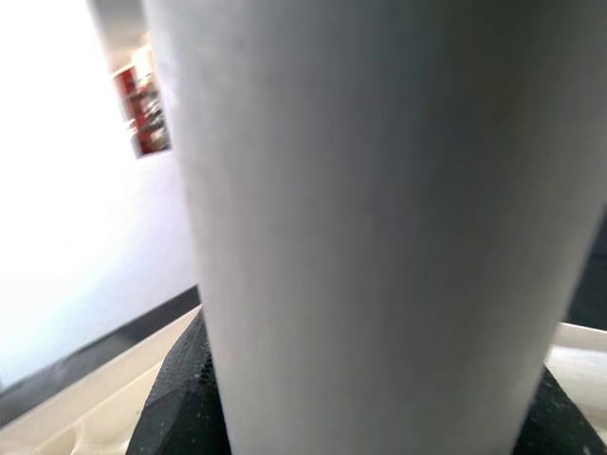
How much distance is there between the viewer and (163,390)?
6.5cm

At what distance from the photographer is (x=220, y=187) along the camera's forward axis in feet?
0.161

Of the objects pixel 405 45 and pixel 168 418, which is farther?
pixel 168 418

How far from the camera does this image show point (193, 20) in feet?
0.138

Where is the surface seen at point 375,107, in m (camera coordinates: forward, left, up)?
(0.039, -0.007, 0.012)

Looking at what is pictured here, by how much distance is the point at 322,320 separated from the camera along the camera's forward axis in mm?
50

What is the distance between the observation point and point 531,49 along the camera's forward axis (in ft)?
0.123

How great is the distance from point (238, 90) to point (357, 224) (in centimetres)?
2.0

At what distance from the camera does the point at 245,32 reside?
0.132 ft

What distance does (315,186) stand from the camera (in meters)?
0.043

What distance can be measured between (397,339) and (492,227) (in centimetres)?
1.8

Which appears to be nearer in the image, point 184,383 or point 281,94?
point 281,94

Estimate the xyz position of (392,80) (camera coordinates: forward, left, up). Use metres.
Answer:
(0.038, -0.009, 0.014)

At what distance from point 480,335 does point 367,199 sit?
0.025 m

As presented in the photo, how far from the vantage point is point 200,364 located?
65 millimetres

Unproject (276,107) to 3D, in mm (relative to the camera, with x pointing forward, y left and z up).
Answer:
(42, 3, 13)

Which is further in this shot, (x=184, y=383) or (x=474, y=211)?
(x=184, y=383)

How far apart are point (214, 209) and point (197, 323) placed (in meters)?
0.035

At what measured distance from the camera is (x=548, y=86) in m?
0.039
